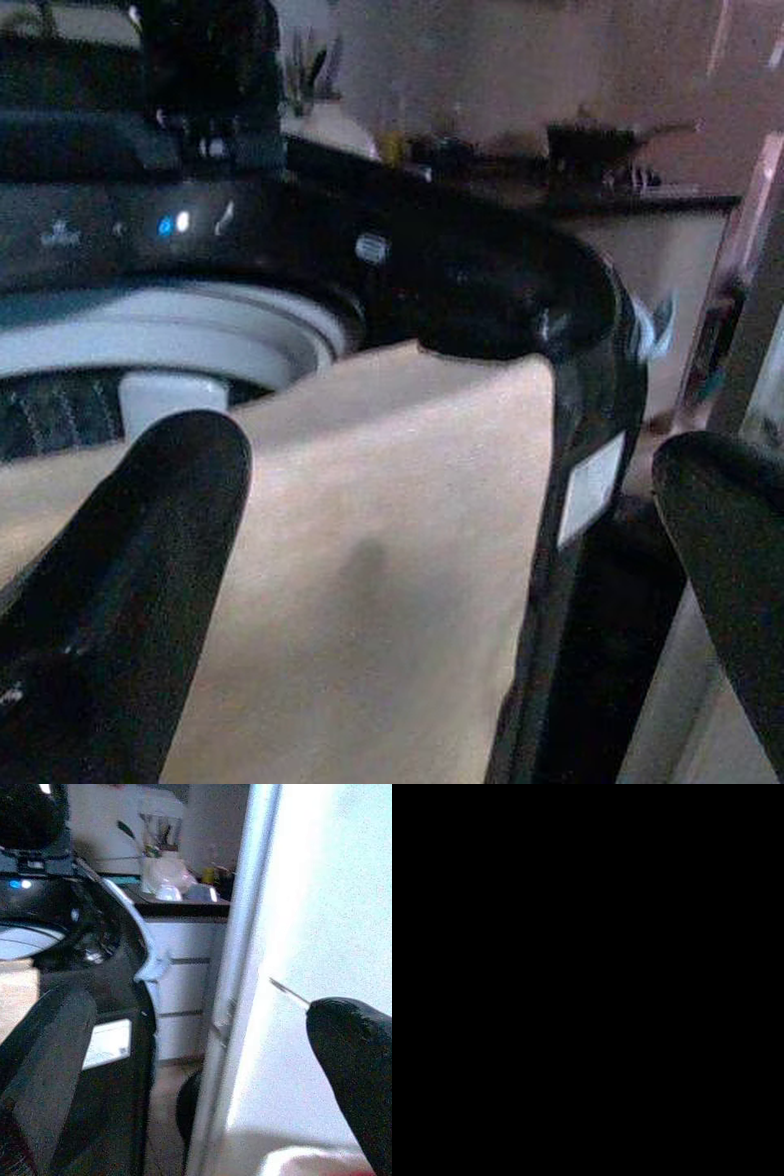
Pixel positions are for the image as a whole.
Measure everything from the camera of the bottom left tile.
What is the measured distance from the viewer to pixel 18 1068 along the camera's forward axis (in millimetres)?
62

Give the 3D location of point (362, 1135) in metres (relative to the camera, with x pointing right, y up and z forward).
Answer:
(0.040, -0.037, 0.083)

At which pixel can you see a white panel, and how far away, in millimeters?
(347, 906), 264 millimeters

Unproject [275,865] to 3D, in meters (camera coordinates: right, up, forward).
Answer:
(0.074, 0.107, 0.311)

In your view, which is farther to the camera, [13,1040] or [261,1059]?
[261,1059]

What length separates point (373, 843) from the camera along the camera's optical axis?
24.7 centimetres

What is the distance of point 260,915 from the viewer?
1.076ft

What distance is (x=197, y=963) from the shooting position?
100.0 centimetres

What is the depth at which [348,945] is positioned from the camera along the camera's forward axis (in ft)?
0.871

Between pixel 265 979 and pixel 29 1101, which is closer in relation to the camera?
pixel 29 1101

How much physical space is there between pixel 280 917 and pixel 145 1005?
0.560 feet

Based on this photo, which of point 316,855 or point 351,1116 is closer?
point 351,1116

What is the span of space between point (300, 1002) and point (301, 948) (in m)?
0.050

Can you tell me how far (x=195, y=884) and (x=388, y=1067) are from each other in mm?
1014

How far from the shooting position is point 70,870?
0.604 meters

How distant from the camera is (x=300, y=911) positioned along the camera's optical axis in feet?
0.987

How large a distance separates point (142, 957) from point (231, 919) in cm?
11.8

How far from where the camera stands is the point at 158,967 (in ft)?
1.331
